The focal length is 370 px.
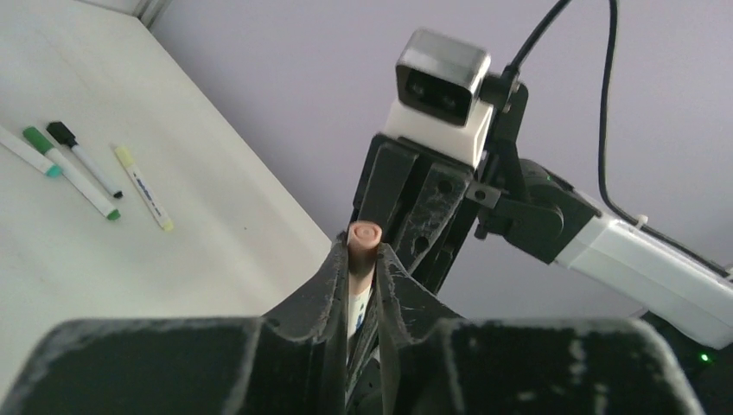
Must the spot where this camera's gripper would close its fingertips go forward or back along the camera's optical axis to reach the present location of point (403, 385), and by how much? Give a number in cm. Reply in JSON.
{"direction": "back", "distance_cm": 9.3}

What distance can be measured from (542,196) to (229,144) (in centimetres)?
52.8

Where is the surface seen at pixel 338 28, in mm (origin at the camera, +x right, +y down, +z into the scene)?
(-53, -314, 645)

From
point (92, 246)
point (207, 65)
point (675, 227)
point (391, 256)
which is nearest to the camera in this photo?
point (391, 256)

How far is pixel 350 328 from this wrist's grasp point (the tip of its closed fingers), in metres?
0.038

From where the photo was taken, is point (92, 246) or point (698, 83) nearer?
point (92, 246)

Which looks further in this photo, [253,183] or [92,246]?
[253,183]

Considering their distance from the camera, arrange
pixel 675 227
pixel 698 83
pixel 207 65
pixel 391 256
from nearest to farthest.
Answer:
pixel 391 256 < pixel 698 83 < pixel 675 227 < pixel 207 65

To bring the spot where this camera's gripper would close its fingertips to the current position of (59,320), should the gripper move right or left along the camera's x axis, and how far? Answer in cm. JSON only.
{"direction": "left", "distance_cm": 24.4}

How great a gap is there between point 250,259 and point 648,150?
0.630 m

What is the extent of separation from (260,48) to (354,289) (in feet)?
2.162

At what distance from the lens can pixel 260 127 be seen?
72.4 cm

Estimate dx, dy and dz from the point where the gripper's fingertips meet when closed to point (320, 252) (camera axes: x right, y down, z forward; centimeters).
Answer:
(-8.1, 5.6, 48.8)

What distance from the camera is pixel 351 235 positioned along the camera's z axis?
13.8 cm

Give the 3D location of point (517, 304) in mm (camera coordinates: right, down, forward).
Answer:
(281, 181, 698)

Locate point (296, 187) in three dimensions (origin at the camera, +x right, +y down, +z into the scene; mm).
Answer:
(-142, -43, 738)

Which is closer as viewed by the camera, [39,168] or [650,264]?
[650,264]

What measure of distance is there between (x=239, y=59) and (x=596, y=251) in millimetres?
669

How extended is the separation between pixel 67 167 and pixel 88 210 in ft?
0.161

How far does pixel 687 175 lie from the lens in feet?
1.900

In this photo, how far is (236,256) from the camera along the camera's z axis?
48.4cm

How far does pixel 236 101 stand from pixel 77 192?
0.402 m

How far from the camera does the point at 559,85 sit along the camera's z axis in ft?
1.933

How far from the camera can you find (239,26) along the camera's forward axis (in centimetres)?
68.4

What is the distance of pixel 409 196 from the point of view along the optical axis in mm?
205

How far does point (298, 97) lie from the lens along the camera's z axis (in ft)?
2.270

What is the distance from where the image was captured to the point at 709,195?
1.901 ft
